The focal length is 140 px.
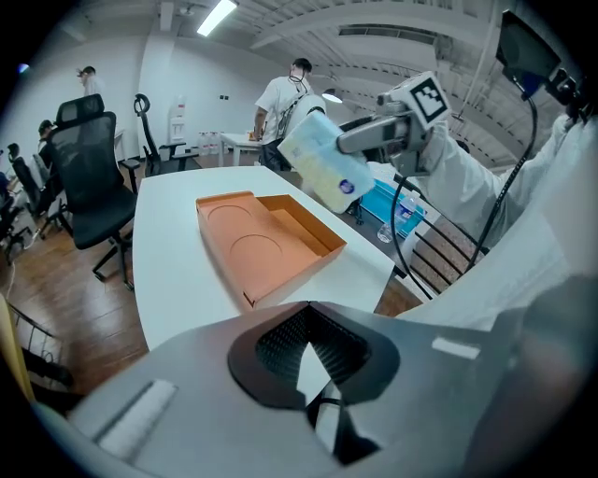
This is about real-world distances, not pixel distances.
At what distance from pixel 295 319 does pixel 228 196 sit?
0.292 metres

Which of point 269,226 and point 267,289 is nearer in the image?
point 267,289

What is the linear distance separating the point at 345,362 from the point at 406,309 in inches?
68.83

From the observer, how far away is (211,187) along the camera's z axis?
42.1 centimetres

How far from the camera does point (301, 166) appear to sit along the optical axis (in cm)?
19.0

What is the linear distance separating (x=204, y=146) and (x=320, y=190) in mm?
3098

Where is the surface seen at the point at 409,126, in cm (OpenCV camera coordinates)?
(14.1, -14.3, 12.5)

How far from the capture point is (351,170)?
170mm

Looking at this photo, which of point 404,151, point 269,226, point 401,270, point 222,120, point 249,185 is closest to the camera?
point 404,151

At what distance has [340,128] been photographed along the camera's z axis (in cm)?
21.9

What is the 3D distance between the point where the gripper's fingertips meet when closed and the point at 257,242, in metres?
0.146

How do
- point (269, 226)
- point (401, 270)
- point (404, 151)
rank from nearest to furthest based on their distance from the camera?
point (404, 151), point (269, 226), point (401, 270)

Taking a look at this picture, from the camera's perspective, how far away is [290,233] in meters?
0.267

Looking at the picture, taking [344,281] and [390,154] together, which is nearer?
[390,154]

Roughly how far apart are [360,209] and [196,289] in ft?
2.076

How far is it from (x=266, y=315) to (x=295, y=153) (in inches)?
7.78

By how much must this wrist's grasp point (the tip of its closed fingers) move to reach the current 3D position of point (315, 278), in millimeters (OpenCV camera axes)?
(24, 33, 177)

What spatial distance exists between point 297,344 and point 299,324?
0.018 metres

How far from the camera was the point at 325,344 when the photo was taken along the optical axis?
8.5 centimetres

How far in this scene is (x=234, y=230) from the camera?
228 millimetres

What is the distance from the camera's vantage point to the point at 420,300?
1.360 meters

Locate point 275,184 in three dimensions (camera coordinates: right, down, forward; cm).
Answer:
(-10.5, -22.4, 56.7)

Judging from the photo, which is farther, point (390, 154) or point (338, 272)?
point (338, 272)

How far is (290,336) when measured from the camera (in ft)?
0.265

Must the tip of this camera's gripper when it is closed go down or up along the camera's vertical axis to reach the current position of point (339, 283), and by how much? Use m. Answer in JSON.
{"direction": "down", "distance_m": 0.048}

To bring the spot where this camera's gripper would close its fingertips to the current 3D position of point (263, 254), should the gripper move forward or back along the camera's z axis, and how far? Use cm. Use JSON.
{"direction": "forward", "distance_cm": 10.1}

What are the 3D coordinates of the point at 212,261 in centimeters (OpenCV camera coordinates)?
(-16.6, 4.7, 24.1)
